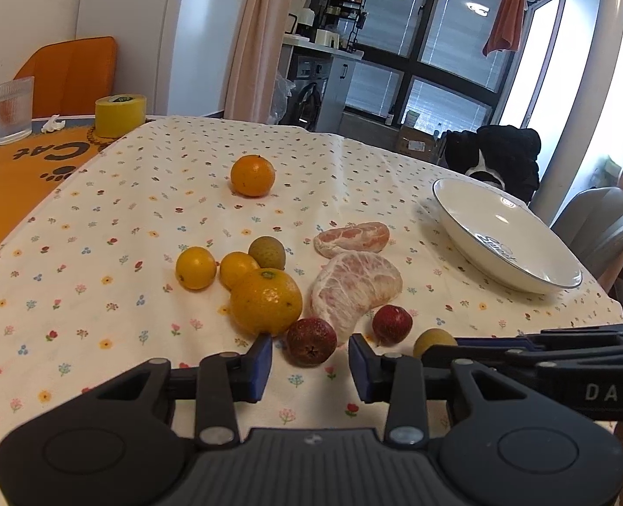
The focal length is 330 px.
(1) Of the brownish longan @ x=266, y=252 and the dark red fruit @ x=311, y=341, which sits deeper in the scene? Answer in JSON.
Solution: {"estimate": "brownish longan"}
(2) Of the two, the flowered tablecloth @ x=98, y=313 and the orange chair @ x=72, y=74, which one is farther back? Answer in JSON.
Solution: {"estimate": "orange chair"}
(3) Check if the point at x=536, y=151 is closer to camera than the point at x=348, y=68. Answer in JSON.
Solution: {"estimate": true}
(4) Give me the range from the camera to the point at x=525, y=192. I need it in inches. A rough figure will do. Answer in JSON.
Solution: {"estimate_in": 42}
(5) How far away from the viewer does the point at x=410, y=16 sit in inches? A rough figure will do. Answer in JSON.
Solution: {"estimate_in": 84}
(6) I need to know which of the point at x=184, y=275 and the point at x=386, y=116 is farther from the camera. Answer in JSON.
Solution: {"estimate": "point at x=386, y=116"}
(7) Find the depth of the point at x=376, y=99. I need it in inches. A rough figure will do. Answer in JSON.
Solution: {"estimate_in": 103}
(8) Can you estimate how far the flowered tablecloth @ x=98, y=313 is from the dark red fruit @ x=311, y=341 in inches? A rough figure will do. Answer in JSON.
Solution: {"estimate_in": 5}
